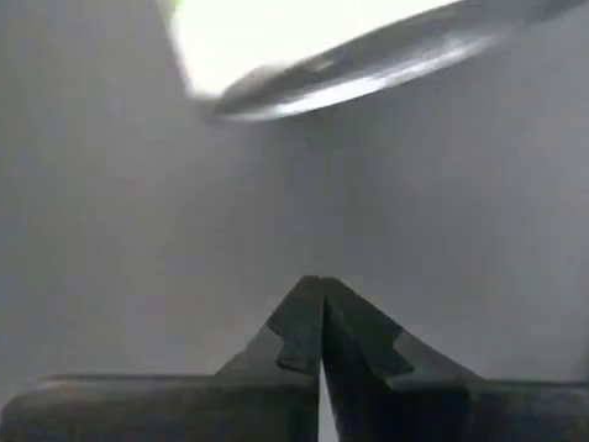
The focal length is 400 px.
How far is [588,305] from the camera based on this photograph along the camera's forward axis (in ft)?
0.464

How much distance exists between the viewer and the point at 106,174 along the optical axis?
14.3 centimetres

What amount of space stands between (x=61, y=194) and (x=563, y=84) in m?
0.176

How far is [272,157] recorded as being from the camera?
0.451 feet

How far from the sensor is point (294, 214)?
0.141 m

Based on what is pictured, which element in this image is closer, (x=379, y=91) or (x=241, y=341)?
(x=379, y=91)

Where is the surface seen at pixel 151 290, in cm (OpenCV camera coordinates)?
(-5.5, 2.7, 15.2)

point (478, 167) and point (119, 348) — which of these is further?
point (119, 348)

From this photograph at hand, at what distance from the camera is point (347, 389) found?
7.7cm

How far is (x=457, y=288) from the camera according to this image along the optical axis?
0.143m

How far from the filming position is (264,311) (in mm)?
151

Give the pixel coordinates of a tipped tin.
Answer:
(309, 50)

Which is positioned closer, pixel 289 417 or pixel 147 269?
pixel 289 417

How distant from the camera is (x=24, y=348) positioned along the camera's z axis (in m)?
0.162

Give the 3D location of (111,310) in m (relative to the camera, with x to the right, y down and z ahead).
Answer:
(-0.072, 0.035, 0.155)

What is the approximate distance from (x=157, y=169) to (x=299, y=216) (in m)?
0.053

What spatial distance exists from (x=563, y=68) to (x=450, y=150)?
41 millimetres

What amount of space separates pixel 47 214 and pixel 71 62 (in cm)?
5.6
